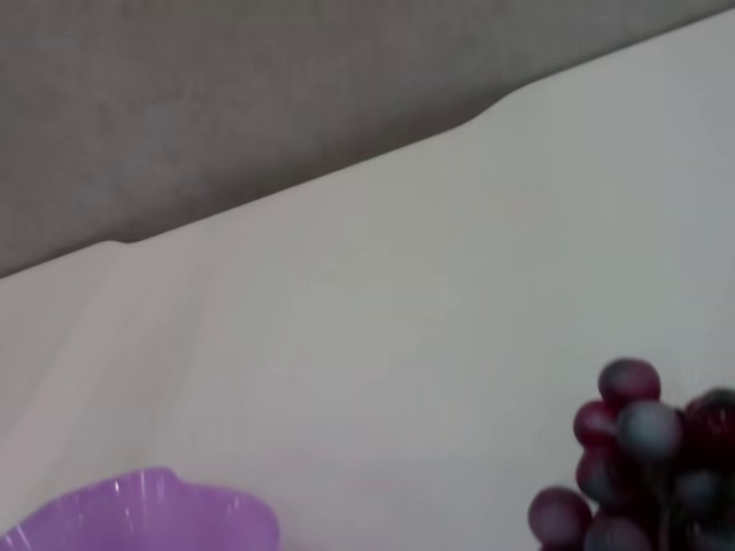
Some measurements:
From the camera, how far is pixel (424, 398)? In millimetres, please. Answer: About 344 millimeters.
Please report the distance between the lens and pixel (516, 152). In millimetres, please. Answer: Close to 466 millimeters.
Quick one: depth of pixel (496, 243)? In millimetres, please. Answer: Roughly 407 millimeters from the viewpoint.
